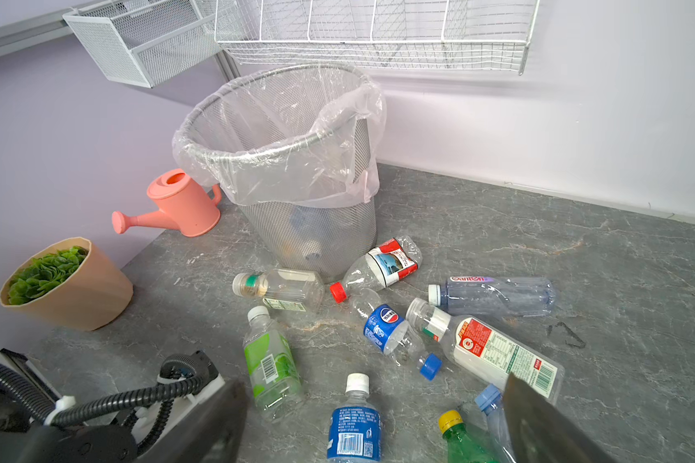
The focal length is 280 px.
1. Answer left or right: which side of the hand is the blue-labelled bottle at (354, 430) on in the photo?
Left
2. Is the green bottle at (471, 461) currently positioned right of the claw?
Yes
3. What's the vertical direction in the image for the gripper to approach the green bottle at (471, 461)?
Down
